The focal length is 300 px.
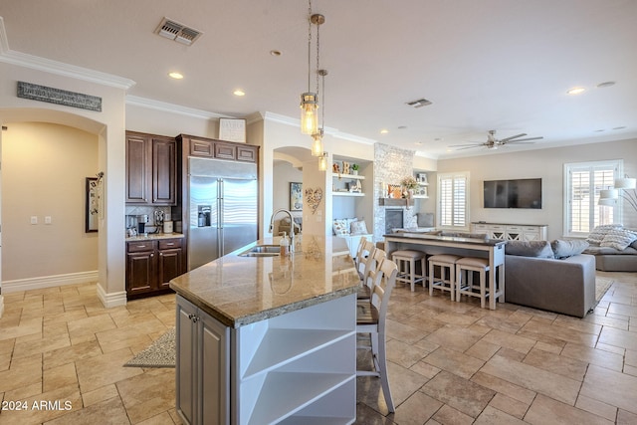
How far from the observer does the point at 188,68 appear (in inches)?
141

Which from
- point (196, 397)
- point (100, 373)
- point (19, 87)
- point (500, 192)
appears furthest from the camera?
point (500, 192)

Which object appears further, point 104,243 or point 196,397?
point 104,243

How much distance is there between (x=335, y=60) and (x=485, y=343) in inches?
130

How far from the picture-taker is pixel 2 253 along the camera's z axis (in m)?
4.48

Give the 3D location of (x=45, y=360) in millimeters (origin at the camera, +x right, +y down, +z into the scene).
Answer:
(-2334, 1267, 2604)

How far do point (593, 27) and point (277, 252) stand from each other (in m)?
3.60

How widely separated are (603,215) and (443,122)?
15.6 feet

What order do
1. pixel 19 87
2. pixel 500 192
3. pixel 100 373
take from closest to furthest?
pixel 100 373, pixel 19 87, pixel 500 192

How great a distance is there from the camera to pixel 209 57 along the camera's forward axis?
131 inches

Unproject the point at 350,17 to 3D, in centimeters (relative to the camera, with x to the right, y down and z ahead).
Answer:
(28, -166, 259)

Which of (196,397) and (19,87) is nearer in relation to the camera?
(196,397)

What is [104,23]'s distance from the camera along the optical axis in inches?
107

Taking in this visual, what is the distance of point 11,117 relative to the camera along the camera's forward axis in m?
3.71

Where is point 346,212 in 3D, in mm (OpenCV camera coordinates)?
(738, 0, 7934)

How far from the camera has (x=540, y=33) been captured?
111 inches

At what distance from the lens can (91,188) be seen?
5.10 m

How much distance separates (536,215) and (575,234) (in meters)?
0.92

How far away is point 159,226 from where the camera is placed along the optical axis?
4906mm

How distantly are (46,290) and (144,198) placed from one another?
84.3 inches

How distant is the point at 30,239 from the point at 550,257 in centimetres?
750

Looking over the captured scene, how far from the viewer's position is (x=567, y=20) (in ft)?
8.63

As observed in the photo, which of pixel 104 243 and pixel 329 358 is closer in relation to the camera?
pixel 329 358
